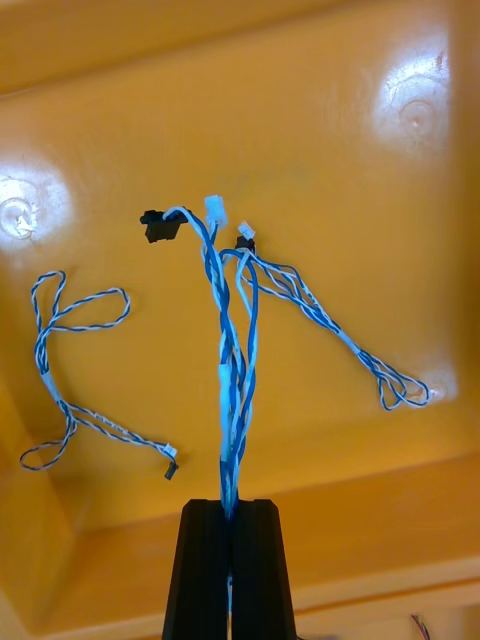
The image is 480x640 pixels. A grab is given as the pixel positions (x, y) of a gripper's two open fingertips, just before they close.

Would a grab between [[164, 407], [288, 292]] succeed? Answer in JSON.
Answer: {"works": false, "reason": "slips"}

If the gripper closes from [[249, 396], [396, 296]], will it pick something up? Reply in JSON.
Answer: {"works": false, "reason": "finger_hits_object"}

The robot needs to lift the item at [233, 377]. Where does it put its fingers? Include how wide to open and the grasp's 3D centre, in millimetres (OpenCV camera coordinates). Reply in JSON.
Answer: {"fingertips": [[169, 394], [292, 416]], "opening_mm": 50, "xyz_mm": [0, 34, 158]}

